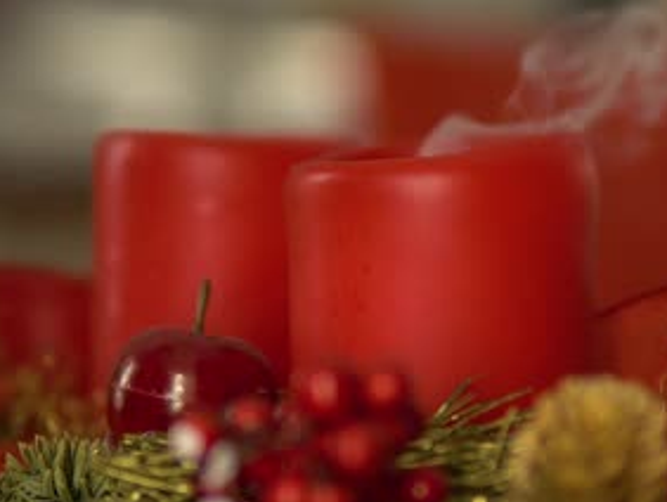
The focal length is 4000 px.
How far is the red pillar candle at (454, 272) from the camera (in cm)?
78.6
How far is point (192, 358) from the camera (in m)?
0.780
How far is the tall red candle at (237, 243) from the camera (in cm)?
83.6
